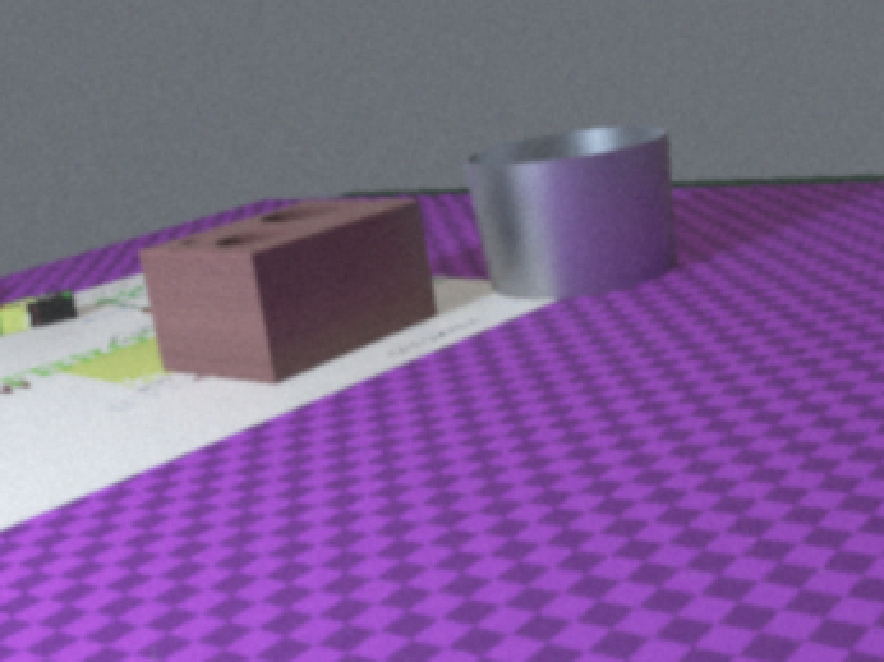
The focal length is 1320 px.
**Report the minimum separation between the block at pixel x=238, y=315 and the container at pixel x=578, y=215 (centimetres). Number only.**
3.9

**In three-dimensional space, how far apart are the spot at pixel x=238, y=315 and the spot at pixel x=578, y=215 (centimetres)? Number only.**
18.9

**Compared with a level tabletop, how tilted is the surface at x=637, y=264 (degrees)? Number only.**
86

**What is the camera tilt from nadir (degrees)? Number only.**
76

